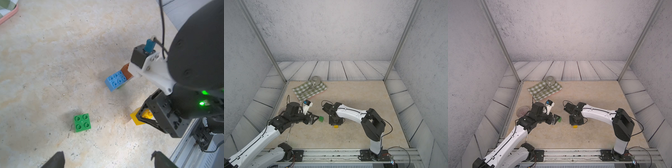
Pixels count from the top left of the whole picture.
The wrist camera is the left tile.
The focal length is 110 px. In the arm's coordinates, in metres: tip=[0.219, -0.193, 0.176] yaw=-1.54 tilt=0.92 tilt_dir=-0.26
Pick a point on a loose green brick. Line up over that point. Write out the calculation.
Loose green brick: pixel (82, 123)
Going straight down, the gripper lands at: (79, 147)
Offset right in the image ≈ -0.005 m (measured parallel to the ground, though from here the point appears right of the landing spot)
Offset up in the image ≈ 0.043 m
Image right, in the arm's axes = (cos(yaw), sin(yaw)) = (cos(-1.54), sin(-1.54)) = (0.031, -1.000)
Image up, in the arm's axes = (-sin(yaw), cos(yaw)) = (1.000, 0.031)
Move = offset right × image right + offset up × image up = -0.005 × (0.031, -1.000) + 0.043 × (1.000, 0.031) = (0.043, 0.006) m
Target = tip + move = (0.219, -0.193) + (0.043, 0.006) = (0.262, -0.187) m
Length of the move = √(0.043² + 0.006²) = 0.043 m
Lined up already (within 0.02 m)? 0.043 ≥ 0.02, so no
